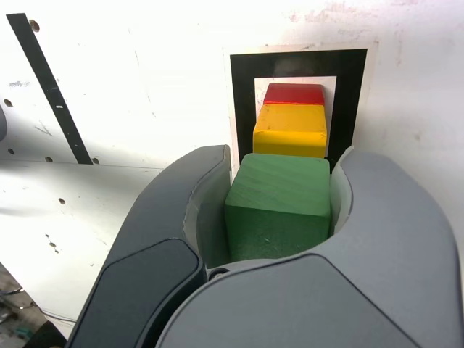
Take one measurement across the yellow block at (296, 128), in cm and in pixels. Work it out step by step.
Real size ≈ 4.0 cm
Edge pixels: (255, 126), (326, 131)
Size in the image = √((326 − 255)² + (131 − 126)²) = 71 px
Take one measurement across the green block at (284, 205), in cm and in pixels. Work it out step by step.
Real size ≈ 3.8 cm
Edge pixels: (225, 207), (329, 205)
Size in the image = √((329 − 225)² + (207 − 205)²) = 104 px
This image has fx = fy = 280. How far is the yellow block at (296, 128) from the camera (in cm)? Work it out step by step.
Depth = focal length × real size / size in the image = 280 × 4.0 / 71 = 15.8 cm
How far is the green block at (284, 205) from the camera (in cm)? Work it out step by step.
Depth = focal length × real size / size in the image = 280 × 3.8 / 104 = 10.2 cm
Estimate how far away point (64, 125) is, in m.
0.29
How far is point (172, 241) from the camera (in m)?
0.07
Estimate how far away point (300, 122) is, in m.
0.17
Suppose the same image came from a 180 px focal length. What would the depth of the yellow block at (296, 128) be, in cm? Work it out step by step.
Depth = focal length × real size / size in the image = 180 × 4.0 / 71 = 10.1 cm
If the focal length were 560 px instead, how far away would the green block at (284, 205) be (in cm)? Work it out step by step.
Depth = focal length × real size / size in the image = 560 × 3.8 / 104 = 20.5 cm
